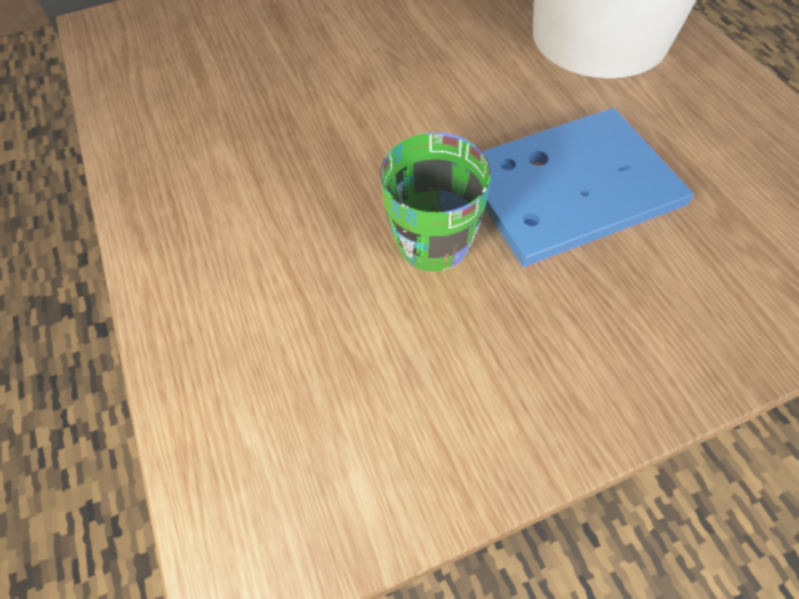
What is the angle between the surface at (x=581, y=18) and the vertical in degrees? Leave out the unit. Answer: 5
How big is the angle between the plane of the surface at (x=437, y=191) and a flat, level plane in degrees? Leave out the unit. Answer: 81
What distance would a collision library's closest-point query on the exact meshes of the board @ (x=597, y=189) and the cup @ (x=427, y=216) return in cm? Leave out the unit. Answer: 2.4
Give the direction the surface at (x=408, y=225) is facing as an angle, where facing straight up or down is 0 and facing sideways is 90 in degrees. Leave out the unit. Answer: 87
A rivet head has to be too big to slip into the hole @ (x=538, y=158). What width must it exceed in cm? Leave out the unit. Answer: 1.9
